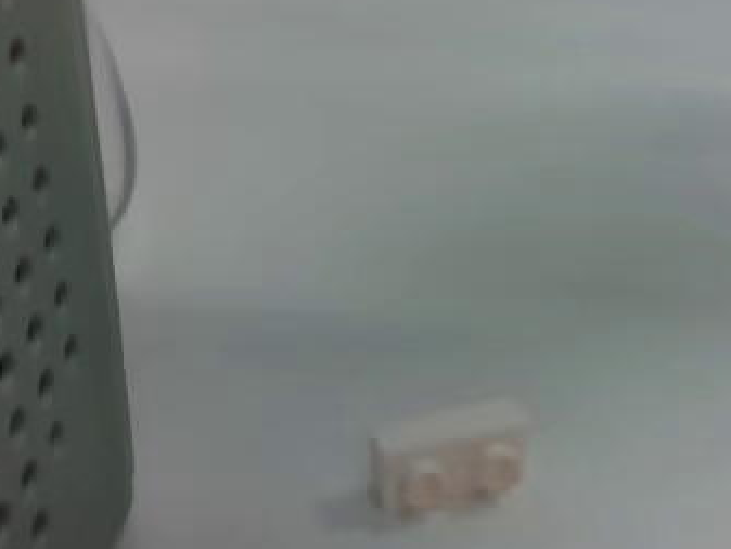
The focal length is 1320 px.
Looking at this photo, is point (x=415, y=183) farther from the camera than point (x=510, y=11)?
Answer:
Nope.
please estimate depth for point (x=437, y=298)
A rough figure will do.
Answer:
~337mm.
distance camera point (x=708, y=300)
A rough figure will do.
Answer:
~332mm.
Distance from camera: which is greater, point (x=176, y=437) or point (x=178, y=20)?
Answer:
Point (x=178, y=20).
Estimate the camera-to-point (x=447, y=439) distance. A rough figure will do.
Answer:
~265mm.
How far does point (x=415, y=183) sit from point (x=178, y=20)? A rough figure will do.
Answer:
~170mm.
